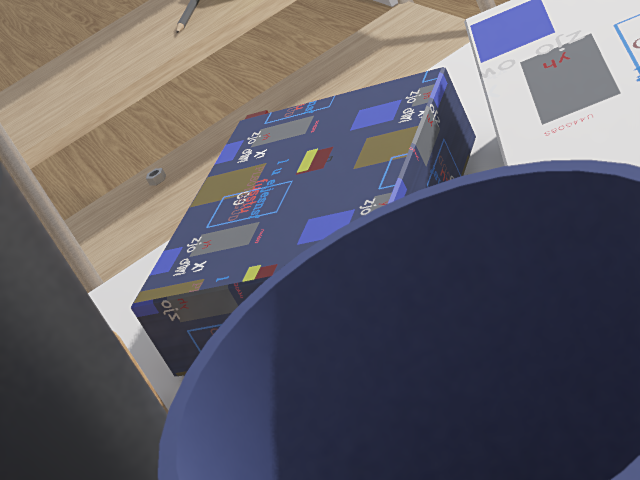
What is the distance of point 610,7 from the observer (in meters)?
0.337

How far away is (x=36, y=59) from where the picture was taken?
332.8cm

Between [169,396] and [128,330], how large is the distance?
0.147 feet

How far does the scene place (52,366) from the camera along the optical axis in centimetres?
20.1

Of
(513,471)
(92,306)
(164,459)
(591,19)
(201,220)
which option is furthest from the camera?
(201,220)

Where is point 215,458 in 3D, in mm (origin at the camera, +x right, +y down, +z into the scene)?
(-16, 34, 204)

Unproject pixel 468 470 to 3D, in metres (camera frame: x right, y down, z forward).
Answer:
(0.028, 0.044, 0.249)

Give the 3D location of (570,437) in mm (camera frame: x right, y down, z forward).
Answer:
(47, 37, 247)

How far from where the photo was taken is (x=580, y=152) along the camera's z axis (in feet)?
0.937

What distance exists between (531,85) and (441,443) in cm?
11.2

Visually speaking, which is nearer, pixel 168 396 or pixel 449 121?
pixel 168 396

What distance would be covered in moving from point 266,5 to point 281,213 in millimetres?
978

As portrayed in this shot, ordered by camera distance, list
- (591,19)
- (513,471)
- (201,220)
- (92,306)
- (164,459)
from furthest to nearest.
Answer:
(201,220)
(591,19)
(513,471)
(92,306)
(164,459)

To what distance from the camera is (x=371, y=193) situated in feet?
1.100

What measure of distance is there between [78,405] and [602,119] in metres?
0.145

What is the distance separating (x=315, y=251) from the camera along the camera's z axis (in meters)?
0.221

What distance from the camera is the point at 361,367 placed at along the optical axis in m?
0.232

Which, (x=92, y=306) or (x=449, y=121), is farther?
(x=449, y=121)

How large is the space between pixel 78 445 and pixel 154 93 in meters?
2.598

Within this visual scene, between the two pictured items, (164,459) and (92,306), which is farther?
(92,306)

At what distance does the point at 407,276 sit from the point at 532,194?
0.027 meters

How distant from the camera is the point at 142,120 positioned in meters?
2.663

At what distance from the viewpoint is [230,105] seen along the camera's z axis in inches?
99.45
